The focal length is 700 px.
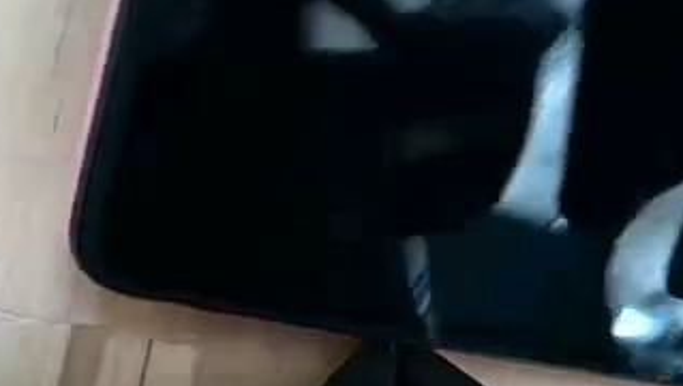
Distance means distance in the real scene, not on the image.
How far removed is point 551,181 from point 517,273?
1.7cm

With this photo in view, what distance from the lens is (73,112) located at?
0.105 meters

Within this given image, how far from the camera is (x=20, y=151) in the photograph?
10.1 cm

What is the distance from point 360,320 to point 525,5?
0.187 feet

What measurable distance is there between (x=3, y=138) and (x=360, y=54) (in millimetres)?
55

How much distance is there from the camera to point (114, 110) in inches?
3.94

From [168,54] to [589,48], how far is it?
0.070m

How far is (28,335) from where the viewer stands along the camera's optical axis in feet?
0.312

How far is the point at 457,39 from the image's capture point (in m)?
0.113

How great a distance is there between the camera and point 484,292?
0.116m

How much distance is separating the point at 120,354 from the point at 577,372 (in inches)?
3.14

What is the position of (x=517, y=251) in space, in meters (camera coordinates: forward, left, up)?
(0.118, -0.030, -0.010)

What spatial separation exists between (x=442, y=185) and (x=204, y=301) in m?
0.042

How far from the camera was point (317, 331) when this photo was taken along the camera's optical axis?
0.358 ft

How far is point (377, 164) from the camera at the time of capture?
11.1 cm

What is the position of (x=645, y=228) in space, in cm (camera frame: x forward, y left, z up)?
(12.6, -5.5, -0.7)

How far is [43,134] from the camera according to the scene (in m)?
0.103

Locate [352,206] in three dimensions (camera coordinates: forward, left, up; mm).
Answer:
(109, -2, -2)
